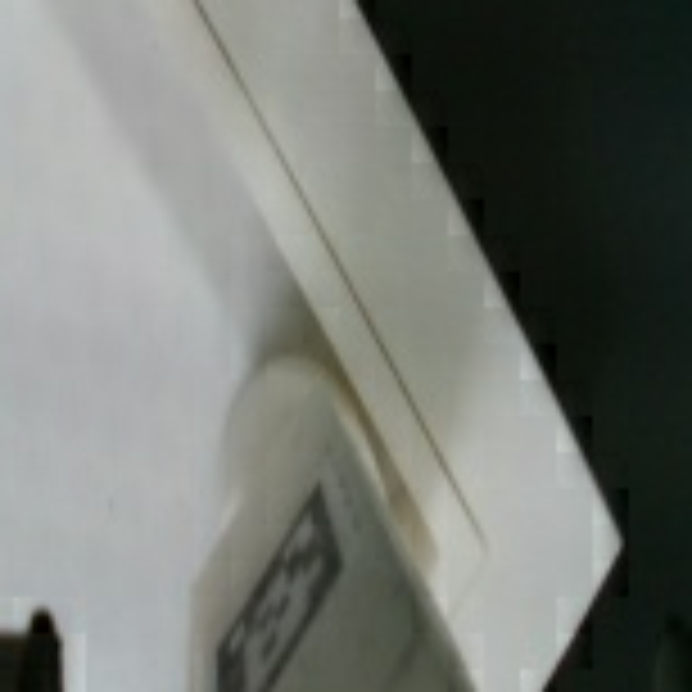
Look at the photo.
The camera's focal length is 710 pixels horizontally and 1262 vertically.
point (563, 92) z distance from camera (millimeters): 162
point (6, 653) z distance from camera (millimeters): 79
point (246, 74) z distance from camera (millimeters): 124
point (97, 169) z distance from camera (millimeters): 146
point (685, 219) z distance from camera (millimeters): 170
point (156, 137) z distance from camera (millimeters): 148
point (391, 685) distance from lens (millimeters): 68
